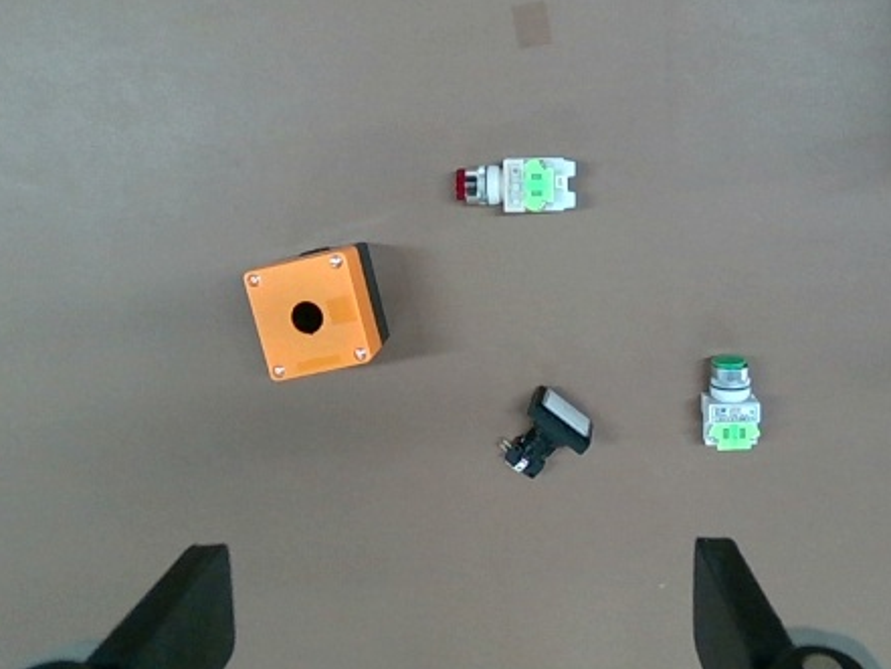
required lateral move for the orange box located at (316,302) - Left.
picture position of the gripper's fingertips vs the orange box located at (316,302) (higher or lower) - Lower.
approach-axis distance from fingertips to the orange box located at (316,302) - 35.3 cm.
